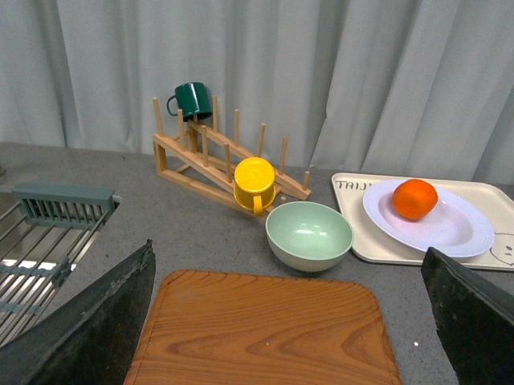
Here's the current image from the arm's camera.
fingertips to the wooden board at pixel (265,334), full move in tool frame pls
0.1 inches to the right, then 10.6 inches down, then 6.9 inches forward
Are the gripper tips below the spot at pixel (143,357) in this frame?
Nope
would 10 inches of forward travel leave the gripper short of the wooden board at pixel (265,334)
Nope
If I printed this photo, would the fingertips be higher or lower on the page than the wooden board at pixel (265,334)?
Higher
